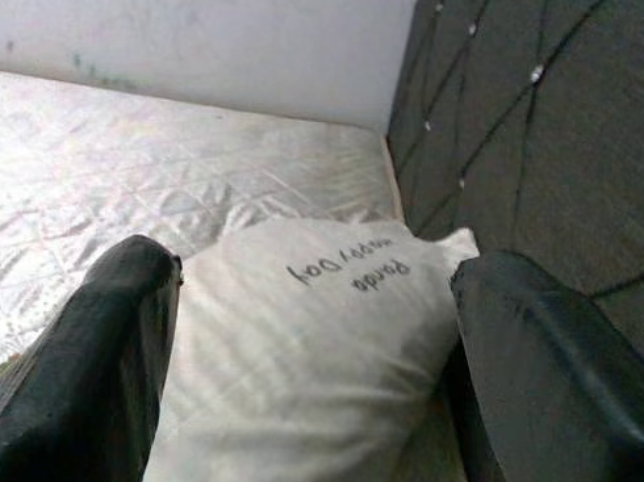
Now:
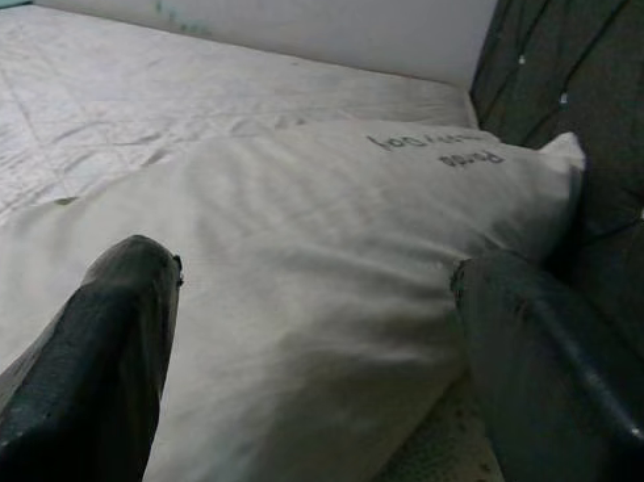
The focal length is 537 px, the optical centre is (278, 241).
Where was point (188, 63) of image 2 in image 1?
[113, 126]
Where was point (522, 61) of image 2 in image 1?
[428, 127]
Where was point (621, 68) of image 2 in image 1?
[502, 182]
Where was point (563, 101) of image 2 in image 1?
[462, 186]
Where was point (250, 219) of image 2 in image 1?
[185, 396]
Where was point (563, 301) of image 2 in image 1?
on the gripper
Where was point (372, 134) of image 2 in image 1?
[291, 263]
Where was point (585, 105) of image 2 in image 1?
[478, 202]
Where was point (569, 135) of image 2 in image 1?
[467, 231]
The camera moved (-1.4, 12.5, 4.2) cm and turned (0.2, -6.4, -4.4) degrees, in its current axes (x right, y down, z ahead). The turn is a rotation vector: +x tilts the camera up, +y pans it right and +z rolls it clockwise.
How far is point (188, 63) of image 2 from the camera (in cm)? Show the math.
Same point in image 1: (113, 126)
Lens distortion: small
Corrected for the turn = (113, 126) rotated by (-0.2, 6.4, 4.4) degrees = (186, 121)
Disparity in y = 121 - 63 = 58 px
Pixels from centre = 121 - 241 = -120 px
Depth = (focal length × move down - pixels from centre × move ahead) / disparity = (537 × 12.5 - (-120) × 4.2) / 58 = (6712.5 - (-504)) / 58 = 7216.5 / 58 = 124.4 cm
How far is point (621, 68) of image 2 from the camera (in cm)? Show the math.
Same point in image 1: (502, 182)
Lens distortion: small
Corrected for the turn = (502, 182) rotated by (-0.2, 6.4, 4.4) degrees = (580, 201)
Disparity in y = 201 - 68 = 133 px
Pixels from centre = 201 - 241 = -40 px
Depth = (focal length × move down - pixels from centre × move ahead) / disparity = (537 × 12.5 - (-40) × 4.2) / 133 = (6712.5 - (-168)) / 133 = 6880.5 / 133 = 51.7 cm
